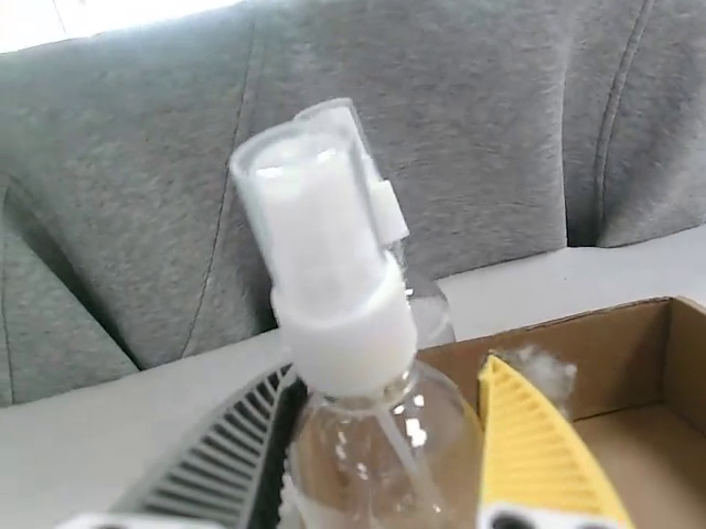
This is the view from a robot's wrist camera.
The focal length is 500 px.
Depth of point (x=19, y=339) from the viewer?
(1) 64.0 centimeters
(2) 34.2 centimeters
(2) 34.2 centimeters
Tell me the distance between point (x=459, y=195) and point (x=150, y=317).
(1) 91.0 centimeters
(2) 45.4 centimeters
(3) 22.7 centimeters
(3) 22.7 centimeters
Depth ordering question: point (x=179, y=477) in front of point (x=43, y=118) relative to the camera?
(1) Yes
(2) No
(1) Yes
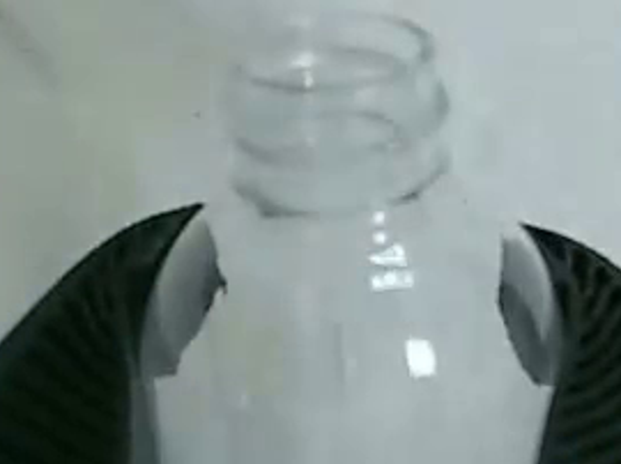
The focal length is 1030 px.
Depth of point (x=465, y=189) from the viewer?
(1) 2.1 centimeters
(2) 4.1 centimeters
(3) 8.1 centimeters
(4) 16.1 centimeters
(4) 16.1 centimeters
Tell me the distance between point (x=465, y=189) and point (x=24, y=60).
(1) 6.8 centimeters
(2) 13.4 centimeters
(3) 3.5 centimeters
(1) 6.8 centimeters
